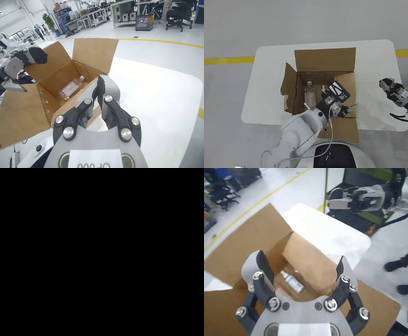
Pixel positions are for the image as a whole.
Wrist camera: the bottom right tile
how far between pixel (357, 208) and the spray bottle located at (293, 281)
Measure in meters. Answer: 0.34 m
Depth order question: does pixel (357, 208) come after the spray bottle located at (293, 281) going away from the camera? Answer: nope
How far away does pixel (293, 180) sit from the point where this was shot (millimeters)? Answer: 2043 mm
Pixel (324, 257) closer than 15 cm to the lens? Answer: nope
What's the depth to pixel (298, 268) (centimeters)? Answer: 31 cm
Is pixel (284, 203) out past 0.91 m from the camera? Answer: yep
